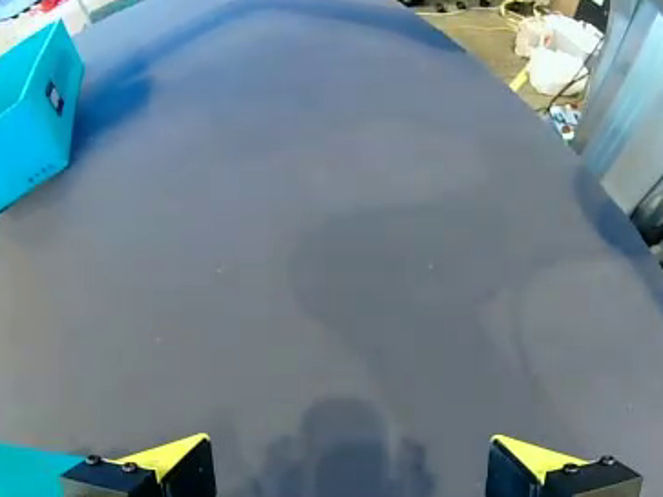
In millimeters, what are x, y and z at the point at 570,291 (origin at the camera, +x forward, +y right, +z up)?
(334, 240, -37)

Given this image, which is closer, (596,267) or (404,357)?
(404,357)

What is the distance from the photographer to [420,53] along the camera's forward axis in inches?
21.69

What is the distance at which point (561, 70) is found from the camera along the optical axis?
164.3 centimetres

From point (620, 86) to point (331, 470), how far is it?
0.785 metres

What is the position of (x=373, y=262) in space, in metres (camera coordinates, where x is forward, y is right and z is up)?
(0.358, 0.039, -0.013)

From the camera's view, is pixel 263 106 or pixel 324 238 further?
pixel 263 106

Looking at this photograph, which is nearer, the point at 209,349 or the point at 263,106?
the point at 209,349

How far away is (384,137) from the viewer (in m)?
0.445

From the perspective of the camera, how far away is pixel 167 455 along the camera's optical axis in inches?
3.30

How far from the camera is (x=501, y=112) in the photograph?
47.3 centimetres

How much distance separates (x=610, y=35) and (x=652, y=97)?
0.653ft

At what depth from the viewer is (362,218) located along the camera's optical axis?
385mm

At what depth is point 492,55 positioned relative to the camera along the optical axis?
6.253ft

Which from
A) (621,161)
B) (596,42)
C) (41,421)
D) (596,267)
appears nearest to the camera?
(41,421)

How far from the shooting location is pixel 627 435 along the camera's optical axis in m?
0.253

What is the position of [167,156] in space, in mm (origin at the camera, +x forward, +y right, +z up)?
(452, -208, 121)

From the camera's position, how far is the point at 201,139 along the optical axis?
1.516 ft

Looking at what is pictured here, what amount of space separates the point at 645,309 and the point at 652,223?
581 mm

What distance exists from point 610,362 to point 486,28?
251.5 cm

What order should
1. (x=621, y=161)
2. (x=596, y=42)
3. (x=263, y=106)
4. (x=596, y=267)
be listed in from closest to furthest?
1. (x=596, y=267)
2. (x=263, y=106)
3. (x=621, y=161)
4. (x=596, y=42)

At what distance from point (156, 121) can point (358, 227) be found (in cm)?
34.4

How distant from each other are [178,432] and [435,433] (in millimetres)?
216
